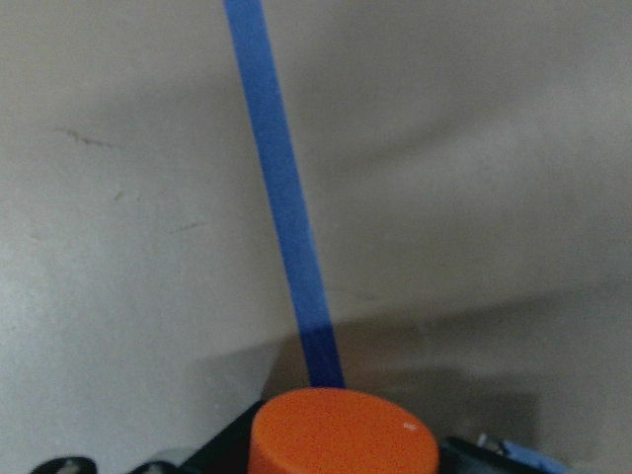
1. What distance is point (277, 345) from the camera at? No need to be exact.
Approximately 135 mm.
2. Roughly how far is point (277, 345) from point (386, 221) in the actual scene? No need to be exact.
Approximately 48 mm.
3. At what distance from the camera does point (437, 391) appear? No need to be exact.
Approximately 137 mm.
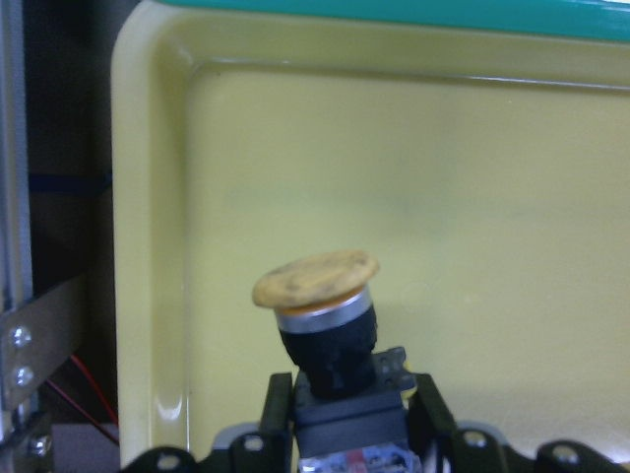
4. What distance is point (550, 389) from the camera at? No need to be exact.
Approximately 244 mm.
5. Roughly how far is point (475, 338) from point (142, 220) in the actual scene? No need to be exact.
Approximately 172 mm.
6. At what distance from the camera does point (351, 367) appear? No need to be exact.
Approximately 135 mm.
